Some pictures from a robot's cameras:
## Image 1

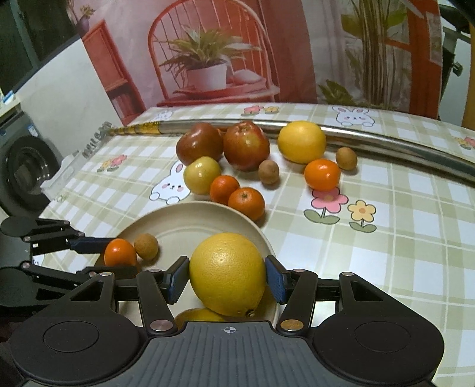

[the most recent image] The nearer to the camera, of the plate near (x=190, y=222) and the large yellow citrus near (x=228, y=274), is the large yellow citrus.
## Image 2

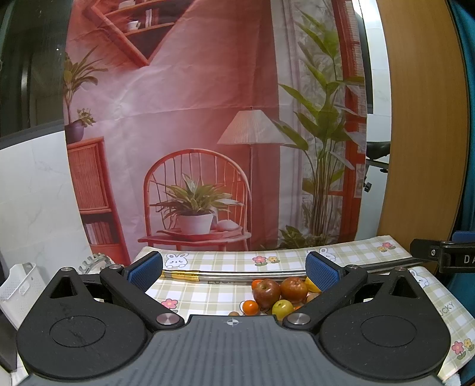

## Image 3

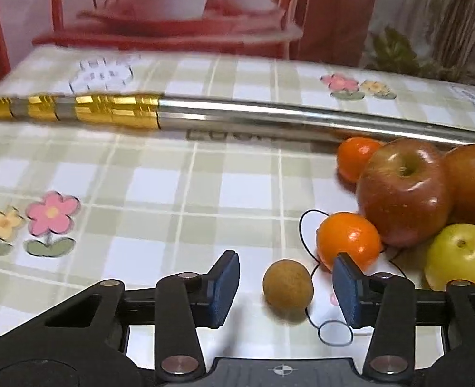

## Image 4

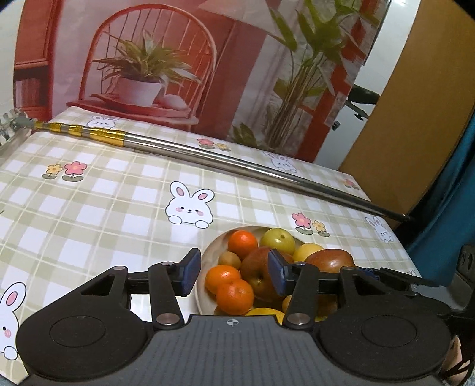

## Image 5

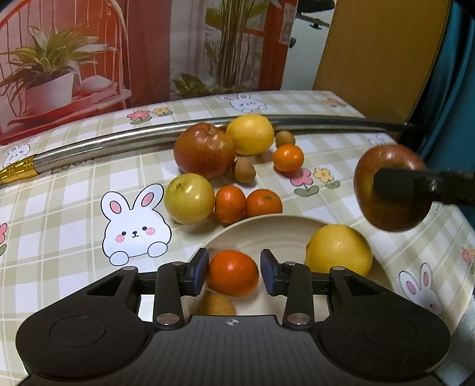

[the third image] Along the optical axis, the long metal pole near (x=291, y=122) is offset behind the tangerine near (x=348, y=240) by 0.083m.
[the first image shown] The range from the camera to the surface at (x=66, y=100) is 1.017m.
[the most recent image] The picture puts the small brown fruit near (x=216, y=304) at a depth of 0.137m.
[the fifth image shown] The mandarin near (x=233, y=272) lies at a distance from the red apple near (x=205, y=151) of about 0.130m.
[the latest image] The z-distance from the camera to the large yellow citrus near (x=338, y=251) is 0.150m.
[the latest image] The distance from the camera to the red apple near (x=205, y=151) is 0.220m.
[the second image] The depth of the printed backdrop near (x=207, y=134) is 0.737m.
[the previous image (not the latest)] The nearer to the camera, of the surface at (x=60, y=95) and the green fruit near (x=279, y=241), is the green fruit near (x=279, y=241).
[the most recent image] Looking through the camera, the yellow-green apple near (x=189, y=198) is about 0.187m away.
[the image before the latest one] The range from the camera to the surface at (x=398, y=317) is 0.049m.
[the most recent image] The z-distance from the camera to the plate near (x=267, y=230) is 0.196m.
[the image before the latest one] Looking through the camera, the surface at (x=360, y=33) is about 0.521m away.
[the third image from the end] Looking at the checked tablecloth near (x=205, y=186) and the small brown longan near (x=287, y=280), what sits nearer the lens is the small brown longan.
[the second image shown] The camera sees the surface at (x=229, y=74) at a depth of 0.671m.
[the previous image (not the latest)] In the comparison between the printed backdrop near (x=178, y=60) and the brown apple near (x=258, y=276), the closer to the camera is the brown apple.
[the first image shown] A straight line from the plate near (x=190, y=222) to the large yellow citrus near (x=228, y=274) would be 0.127m long.
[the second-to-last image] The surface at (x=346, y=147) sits 1.073m from the camera.
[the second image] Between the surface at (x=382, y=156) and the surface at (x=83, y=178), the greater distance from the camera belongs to the surface at (x=382, y=156).
